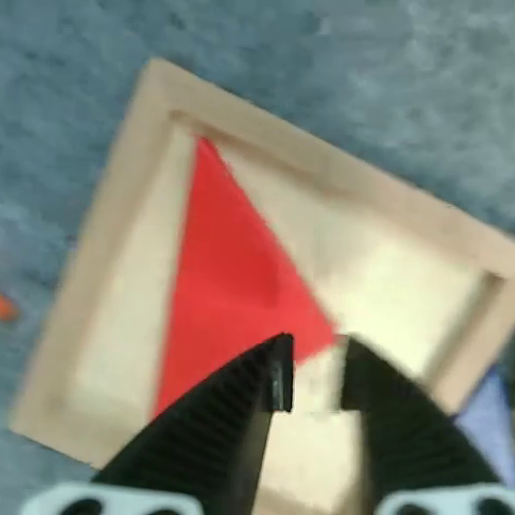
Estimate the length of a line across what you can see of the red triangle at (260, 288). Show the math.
True size ≈ 4.0 cm
Endpoints: (176, 276), (314, 296)
Size in the image = √((314 − 176)² + (296 − 276)²) = 139 px
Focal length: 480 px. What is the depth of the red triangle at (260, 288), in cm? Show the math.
Distance = focal length × true size / size in the image = 480 × 4.0 / 139 = 13.8 cm
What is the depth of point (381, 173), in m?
0.128
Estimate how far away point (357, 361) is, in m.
0.112
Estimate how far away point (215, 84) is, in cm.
13.1
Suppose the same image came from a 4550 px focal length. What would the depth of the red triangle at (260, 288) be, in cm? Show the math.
Distance = focal length × true size / size in the image = 4550 × 4.0 / 139 = 130.9 cm
